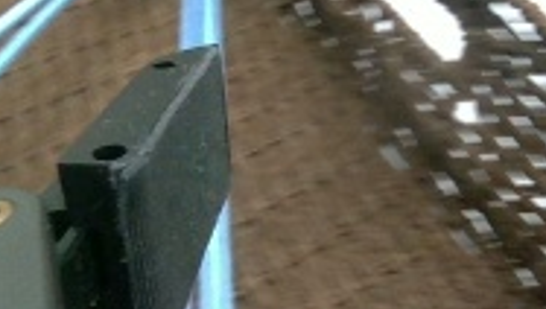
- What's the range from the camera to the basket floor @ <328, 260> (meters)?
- 0.266 meters
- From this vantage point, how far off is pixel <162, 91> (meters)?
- 0.096 meters
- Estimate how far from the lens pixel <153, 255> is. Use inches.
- 3.4 inches
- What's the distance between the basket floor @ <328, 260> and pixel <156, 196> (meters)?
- 0.189 meters
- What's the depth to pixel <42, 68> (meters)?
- 0.323 meters
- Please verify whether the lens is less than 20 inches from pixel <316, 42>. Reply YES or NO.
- YES
